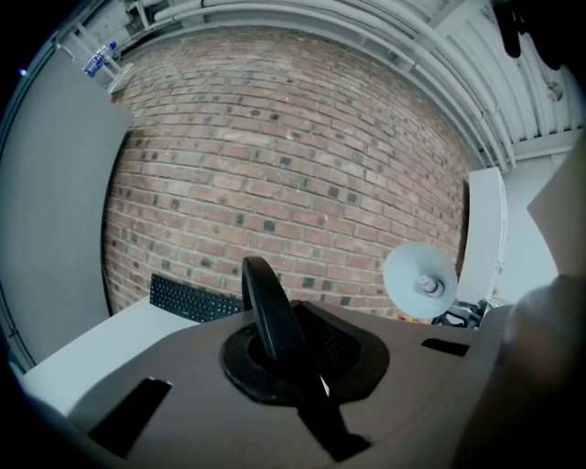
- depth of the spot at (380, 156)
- 19.6 inches
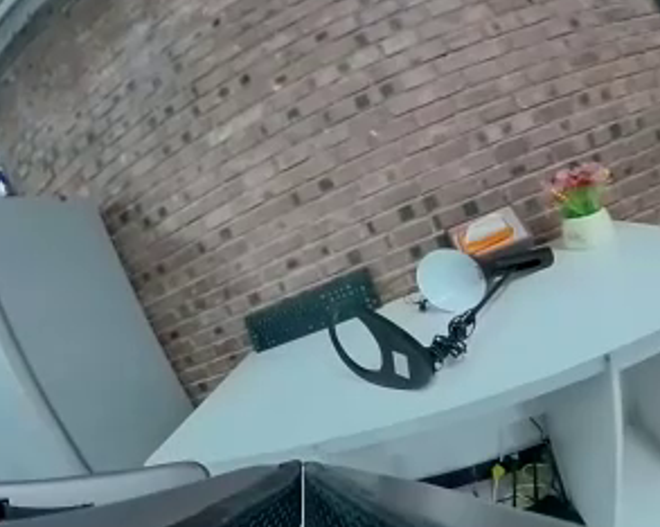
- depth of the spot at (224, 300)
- 42.8 inches
